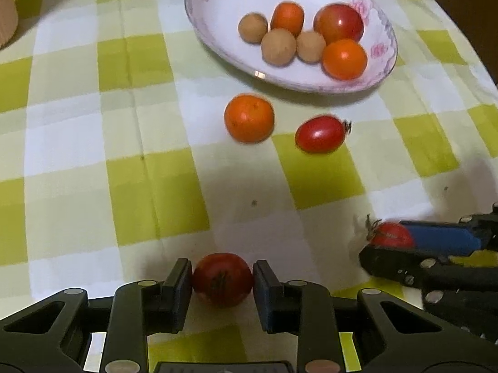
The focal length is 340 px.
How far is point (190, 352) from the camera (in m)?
0.166
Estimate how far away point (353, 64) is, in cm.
22.8
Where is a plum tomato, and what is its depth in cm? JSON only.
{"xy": [221, 277], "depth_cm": 14.6}
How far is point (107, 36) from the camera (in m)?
0.247
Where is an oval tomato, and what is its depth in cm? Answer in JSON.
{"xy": [337, 20], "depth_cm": 23.3}
